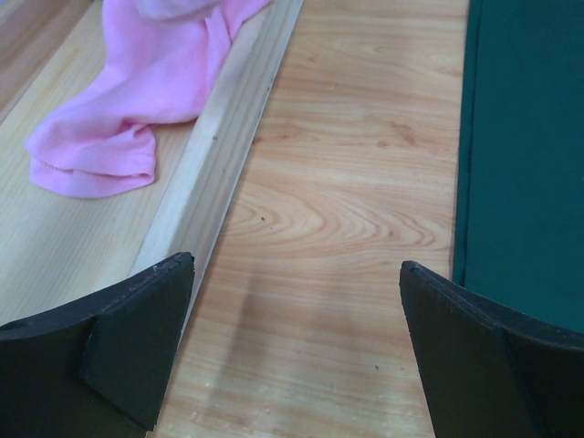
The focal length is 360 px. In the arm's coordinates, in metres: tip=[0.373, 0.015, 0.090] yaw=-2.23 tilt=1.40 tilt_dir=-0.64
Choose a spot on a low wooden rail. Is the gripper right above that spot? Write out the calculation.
Low wooden rail: pixel (228, 155)
Where the gripper would land: (307, 315)
Error right in the picture: about -0.050 m
Error up in the picture: about 0.094 m
Picture right, in the arm's axes = (cos(yaw), sin(yaw)) = (cos(-2.23), sin(-2.23)) = (-0.612, -0.790)
Picture up, in the arm's axes = (-sin(yaw), cos(yaw)) = (0.790, -0.612)
Move = error right * picture right + error up * picture up = -0.050 * (-0.612, -0.790) + 0.094 * (0.790, -0.612) = (0.105, -0.018) m
Target = tip + move = (0.373, 0.015) + (0.105, -0.018) = (0.478, -0.003) m
Length of the move = sqrt(0.105^2 + (-0.018)^2) = 0.107 m
Lined up (within 0.02 m)? 0.107 >= 0.02, so no
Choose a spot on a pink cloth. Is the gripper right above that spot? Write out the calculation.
Pink cloth: pixel (137, 91)
Where the gripper would land: (307, 315)
Error right in the picture: about -0.123 m
Error up in the picture: about 0.149 m
Picture right, in the arm's axes = (cos(yaw), sin(yaw)) = (cos(-2.23), sin(-2.23)) = (-0.612, -0.790)
Picture up, in the arm's axes = (-sin(yaw), cos(yaw)) = (0.790, -0.612)
Move = error right * picture right + error up * picture up = -0.123 * (-0.612, -0.790) + 0.149 * (0.790, -0.612) = (0.193, 0.006) m
Target = tip + move = (0.373, 0.015) + (0.193, 0.006) = (0.566, 0.021) m
Length of the move = sqrt(0.193^2 + 0.006^2) = 0.193 m
Lined up (within 0.02 m)? 0.193 >= 0.02, so no
